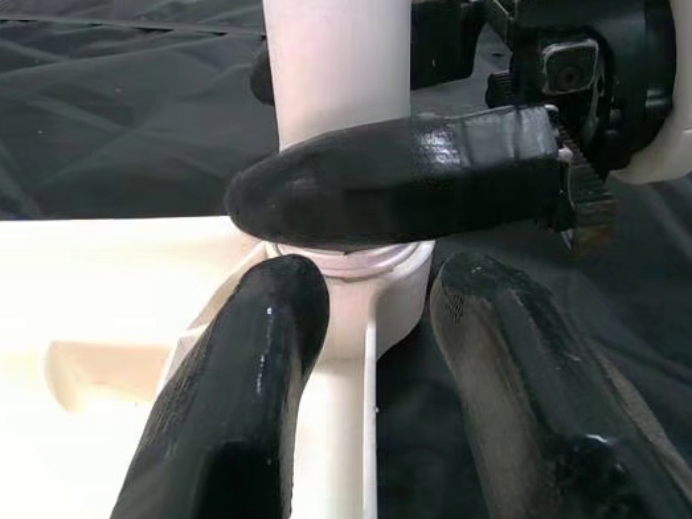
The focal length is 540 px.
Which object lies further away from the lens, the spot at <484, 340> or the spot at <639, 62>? the spot at <639, 62>
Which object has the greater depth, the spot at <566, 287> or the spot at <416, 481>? the spot at <566, 287>
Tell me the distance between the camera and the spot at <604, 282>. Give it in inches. 9.3 in
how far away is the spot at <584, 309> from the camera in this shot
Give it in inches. 8.9 in
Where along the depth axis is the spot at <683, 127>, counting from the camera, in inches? 5.0 in
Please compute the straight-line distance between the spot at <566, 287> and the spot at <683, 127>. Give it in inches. 4.5 in
